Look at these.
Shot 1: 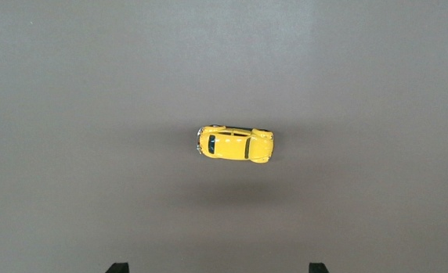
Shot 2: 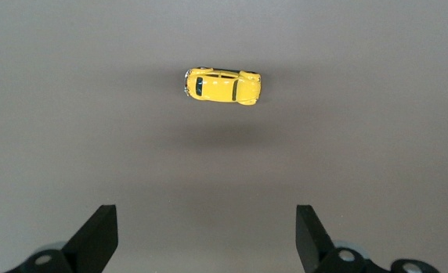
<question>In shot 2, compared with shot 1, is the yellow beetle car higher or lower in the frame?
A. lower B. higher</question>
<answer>B. higher</answer>
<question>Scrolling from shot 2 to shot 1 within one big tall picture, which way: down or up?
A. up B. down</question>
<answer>A. up</answer>
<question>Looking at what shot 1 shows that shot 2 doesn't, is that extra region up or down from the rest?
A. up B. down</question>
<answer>A. up</answer>
